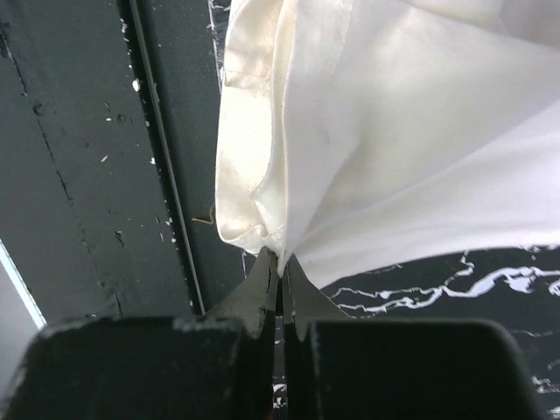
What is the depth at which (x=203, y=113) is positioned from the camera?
0.195m

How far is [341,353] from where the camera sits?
0.033m

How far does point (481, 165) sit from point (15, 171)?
0.885ft

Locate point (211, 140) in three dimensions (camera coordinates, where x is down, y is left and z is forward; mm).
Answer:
(-43, 43, 202)

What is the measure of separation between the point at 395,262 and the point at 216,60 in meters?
0.170

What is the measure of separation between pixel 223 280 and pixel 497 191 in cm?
19.0

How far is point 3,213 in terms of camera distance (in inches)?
8.60

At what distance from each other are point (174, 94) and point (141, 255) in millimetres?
113

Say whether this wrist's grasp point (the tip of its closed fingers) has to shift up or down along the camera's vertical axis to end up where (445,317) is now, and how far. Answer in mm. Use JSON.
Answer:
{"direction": "down", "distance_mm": 61}

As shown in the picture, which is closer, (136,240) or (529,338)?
(136,240)

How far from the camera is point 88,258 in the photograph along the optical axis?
23.7cm

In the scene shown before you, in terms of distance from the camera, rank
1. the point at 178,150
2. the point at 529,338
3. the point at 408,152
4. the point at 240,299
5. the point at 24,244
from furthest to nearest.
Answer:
1. the point at 529,338
2. the point at 24,244
3. the point at 178,150
4. the point at 408,152
5. the point at 240,299

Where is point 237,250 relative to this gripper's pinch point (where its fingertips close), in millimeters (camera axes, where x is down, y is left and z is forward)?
(7, 31, 96)

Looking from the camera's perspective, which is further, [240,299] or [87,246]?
[87,246]

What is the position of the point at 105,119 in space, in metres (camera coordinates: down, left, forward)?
(-0.053, 0.101, 0.193)

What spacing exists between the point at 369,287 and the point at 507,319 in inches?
4.56

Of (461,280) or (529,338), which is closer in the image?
(461,280)

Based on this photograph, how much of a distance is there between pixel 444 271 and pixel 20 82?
285mm

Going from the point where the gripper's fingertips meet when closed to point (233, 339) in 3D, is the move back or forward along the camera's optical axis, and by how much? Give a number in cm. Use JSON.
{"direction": "back", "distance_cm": 10.9}

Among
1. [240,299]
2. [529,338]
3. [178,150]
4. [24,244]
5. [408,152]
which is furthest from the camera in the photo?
[529,338]

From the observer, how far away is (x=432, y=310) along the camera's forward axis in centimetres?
26.1

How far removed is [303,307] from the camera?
0.276 feet

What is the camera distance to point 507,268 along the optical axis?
0.789 feet

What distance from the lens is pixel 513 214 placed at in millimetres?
204

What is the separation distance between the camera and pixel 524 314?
26.2 centimetres

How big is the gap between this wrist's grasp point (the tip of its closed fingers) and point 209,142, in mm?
92

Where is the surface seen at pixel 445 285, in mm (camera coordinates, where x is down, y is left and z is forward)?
(53, -119, 249)
